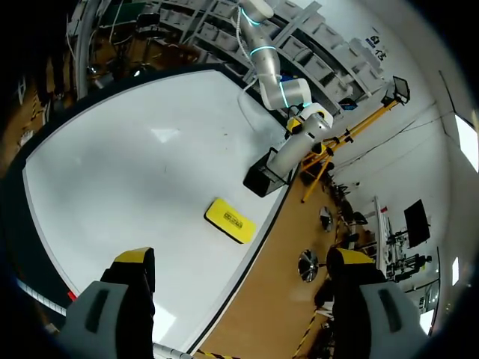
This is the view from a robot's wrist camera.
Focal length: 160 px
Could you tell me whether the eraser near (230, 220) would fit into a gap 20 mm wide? No.
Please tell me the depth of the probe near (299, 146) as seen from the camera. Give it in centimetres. 29.2 cm.
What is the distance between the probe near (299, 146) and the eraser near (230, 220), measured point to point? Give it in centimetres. 20.5 cm.
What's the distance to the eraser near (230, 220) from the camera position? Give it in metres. 0.323 m.
